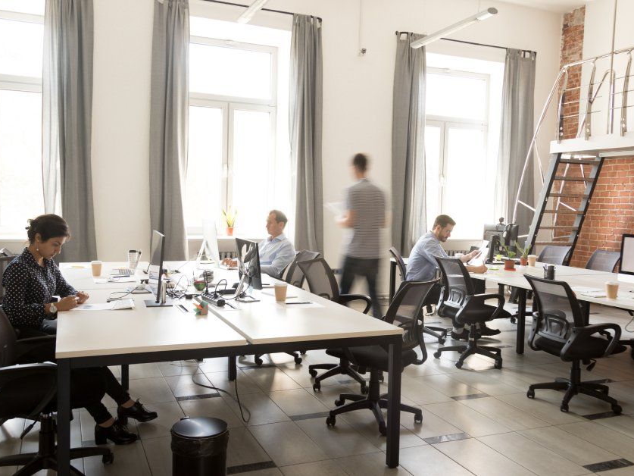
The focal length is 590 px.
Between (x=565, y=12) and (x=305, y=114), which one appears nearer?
(x=305, y=114)

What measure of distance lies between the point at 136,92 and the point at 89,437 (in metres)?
4.31

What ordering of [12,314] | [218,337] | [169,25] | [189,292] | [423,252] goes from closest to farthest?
[218,337] < [12,314] < [189,292] < [423,252] < [169,25]

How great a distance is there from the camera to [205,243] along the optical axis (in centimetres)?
493

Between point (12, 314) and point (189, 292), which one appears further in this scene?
point (189, 292)

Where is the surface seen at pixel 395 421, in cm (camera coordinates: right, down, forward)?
(38, 88, 286)

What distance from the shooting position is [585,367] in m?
4.82

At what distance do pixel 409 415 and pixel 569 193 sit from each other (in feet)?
16.7

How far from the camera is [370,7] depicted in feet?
24.4

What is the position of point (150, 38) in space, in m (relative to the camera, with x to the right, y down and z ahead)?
(-1.82, -2.18, 6.50)

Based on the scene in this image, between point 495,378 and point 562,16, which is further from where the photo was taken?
point 562,16

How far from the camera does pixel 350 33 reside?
24.1 feet

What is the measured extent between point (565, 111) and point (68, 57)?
21.9ft

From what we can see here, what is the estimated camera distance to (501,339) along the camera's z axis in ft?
18.9

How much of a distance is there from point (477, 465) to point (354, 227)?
214 centimetres

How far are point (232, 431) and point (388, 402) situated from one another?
0.95 meters

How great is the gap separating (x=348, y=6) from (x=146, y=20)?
245 cm

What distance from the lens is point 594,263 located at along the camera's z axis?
650 centimetres

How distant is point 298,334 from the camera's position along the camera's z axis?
2655 millimetres

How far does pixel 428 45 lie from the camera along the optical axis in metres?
7.78

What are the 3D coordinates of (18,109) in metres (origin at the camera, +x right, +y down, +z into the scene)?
(-3.20, -1.38, 6.41)

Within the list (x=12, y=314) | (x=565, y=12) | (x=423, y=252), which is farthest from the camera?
(x=565, y=12)

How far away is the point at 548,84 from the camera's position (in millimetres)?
8604
